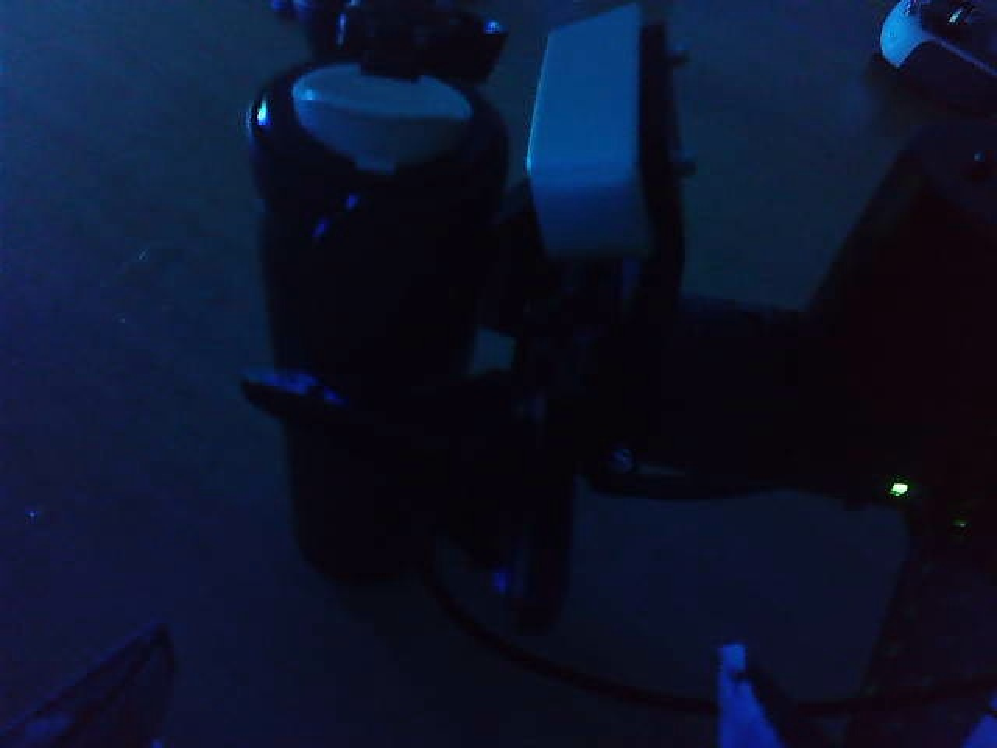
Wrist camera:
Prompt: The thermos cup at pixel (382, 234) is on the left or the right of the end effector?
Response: left

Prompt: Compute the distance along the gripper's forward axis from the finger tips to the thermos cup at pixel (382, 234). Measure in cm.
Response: 9.7

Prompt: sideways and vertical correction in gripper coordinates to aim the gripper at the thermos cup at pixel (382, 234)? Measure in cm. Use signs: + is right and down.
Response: -2.2, -2.8

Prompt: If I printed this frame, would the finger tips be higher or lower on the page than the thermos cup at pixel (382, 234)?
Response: lower

